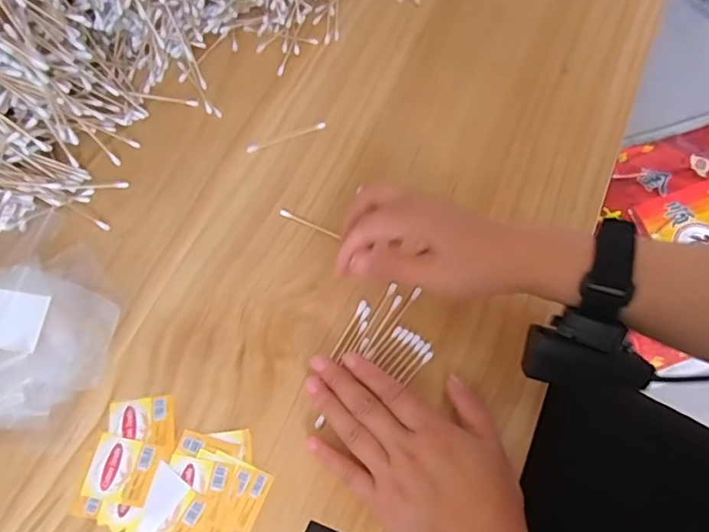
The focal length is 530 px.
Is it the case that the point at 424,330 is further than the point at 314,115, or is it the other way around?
the point at 314,115

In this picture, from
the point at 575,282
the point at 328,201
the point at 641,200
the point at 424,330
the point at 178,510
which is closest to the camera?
the point at 575,282

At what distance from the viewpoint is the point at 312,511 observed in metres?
0.35

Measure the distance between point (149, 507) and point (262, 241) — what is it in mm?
200

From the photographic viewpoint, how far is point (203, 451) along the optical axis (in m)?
0.36

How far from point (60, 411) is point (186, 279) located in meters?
0.12

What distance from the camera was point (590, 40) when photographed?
0.52 meters

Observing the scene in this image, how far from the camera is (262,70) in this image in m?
0.49

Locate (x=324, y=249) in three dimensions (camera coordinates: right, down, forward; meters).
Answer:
(-0.023, -0.013, 0.418)

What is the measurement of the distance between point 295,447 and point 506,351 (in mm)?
167

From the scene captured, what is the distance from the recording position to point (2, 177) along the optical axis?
41.1 centimetres

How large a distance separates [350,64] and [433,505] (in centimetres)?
37.5

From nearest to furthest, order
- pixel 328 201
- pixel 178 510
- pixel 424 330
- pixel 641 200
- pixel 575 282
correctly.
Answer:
pixel 575 282 → pixel 178 510 → pixel 424 330 → pixel 328 201 → pixel 641 200

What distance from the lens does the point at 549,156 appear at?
1.504 feet

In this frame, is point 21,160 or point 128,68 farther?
point 128,68

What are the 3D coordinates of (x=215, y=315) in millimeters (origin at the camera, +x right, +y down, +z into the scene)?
(-103, 37, 395)

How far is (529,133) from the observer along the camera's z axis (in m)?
0.47

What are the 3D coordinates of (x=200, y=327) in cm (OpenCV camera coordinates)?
(-11.3, 4.5, 39.2)

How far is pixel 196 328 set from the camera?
1.284 ft

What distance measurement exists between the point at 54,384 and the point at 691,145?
1234mm

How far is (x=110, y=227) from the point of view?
1.385 ft

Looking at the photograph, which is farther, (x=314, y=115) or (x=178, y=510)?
(x=314, y=115)
